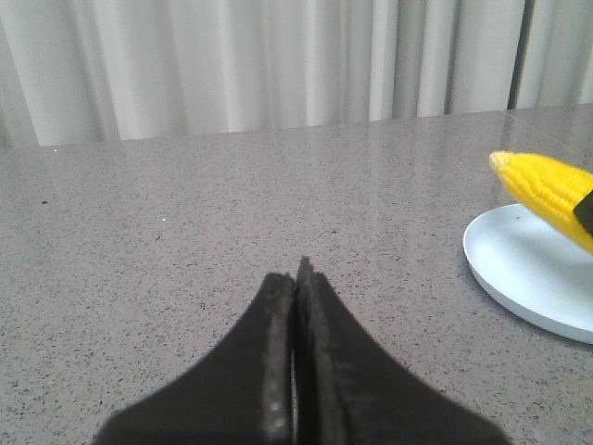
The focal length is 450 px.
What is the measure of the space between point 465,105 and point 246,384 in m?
0.820

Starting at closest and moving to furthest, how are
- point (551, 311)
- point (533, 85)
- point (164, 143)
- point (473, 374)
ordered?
point (473, 374) < point (551, 311) < point (164, 143) < point (533, 85)

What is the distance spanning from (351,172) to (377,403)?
536mm

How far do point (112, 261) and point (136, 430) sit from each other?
413 mm

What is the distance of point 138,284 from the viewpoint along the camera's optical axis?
403mm

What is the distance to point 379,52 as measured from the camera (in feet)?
2.385

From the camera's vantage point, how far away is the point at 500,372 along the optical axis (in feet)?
0.993

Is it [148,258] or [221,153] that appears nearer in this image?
[148,258]

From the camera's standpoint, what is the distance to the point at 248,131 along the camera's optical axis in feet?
2.499

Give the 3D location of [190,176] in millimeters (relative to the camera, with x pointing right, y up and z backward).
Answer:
(-143, 34, -607)

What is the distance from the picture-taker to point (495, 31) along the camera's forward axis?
737 millimetres

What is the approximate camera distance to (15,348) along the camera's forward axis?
13.46 inches

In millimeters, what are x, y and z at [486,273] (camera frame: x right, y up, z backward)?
(159, -60, -384)

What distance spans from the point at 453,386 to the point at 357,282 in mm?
118

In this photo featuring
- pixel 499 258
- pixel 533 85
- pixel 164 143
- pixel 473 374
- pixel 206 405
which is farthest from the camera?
pixel 533 85

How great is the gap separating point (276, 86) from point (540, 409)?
1.958 feet

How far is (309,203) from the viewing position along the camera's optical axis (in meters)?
0.522

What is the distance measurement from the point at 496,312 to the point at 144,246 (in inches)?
12.89

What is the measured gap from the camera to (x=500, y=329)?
1.101ft

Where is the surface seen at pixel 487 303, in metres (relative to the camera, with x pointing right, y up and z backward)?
(0.150, -0.080, -0.360)

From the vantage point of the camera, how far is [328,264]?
41.5cm

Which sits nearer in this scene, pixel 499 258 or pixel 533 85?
pixel 499 258

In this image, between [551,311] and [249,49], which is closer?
[551,311]
